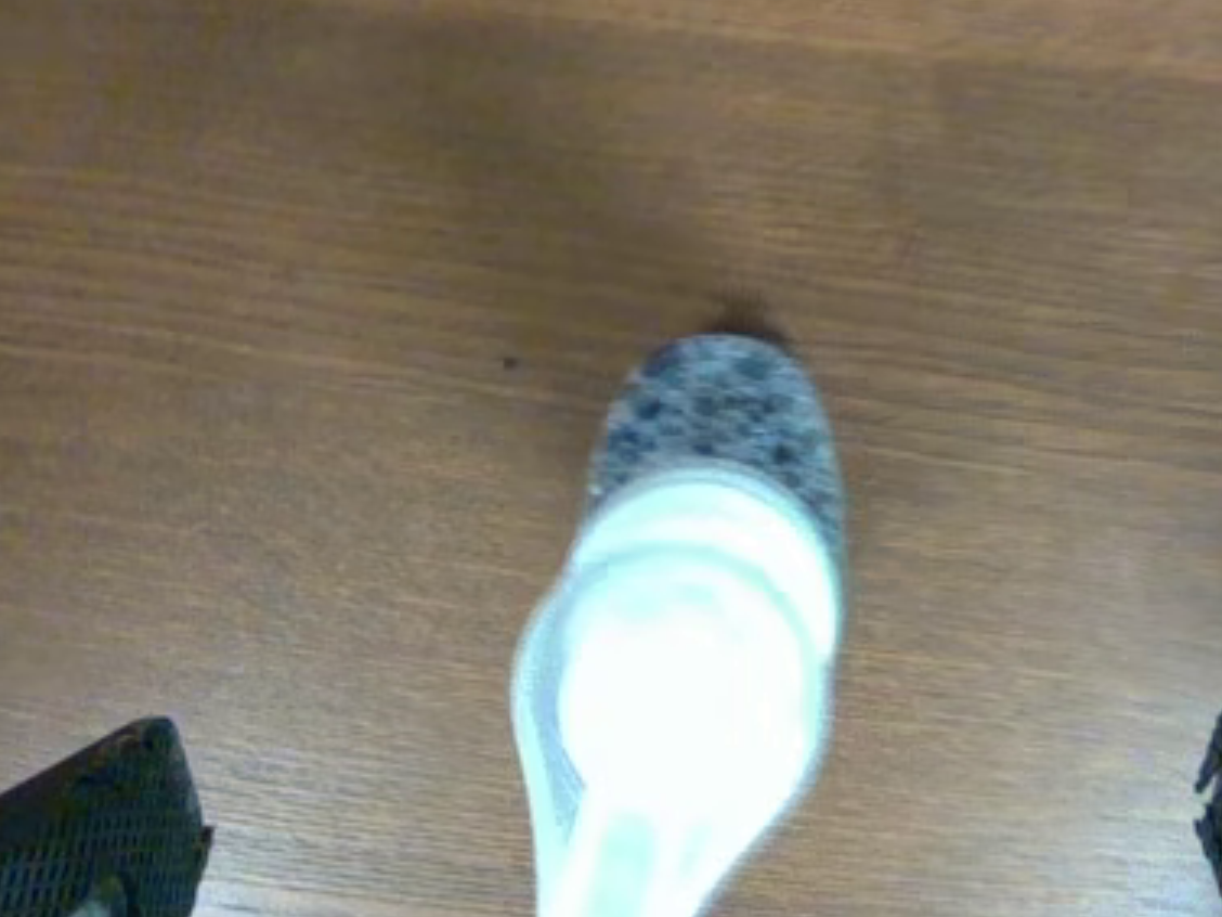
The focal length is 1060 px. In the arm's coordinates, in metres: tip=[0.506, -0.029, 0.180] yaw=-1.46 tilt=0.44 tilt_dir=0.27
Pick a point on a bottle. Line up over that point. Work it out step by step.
Bottle: at (671, 687)
Where the gripper would land: (721, 698)
Error right in the picture ≈ -0.006 m
Error up in the picture ≈ 0.002 m
Picture right, in the arm's axes = (cos(yaw), sin(yaw)) = (cos(-1.46), sin(-1.46)) = (0.111, -0.994)
Picture up, in the arm's axes = (-sin(yaw), cos(yaw)) = (0.994, 0.111)
Move = error right × picture right + error up × picture up = -0.006 × (0.111, -0.994) + 0.002 × (0.994, 0.111) = (0.001, 0.006) m
Goal = tip + move = (0.506, -0.029) + (0.001, 0.006) = (0.507, -0.023) m
Length of the move = √(0.001² + 0.006²) = 0.006 m
Lined up before moving (within 0.02 m)? 0.006 < 0.02, so yes
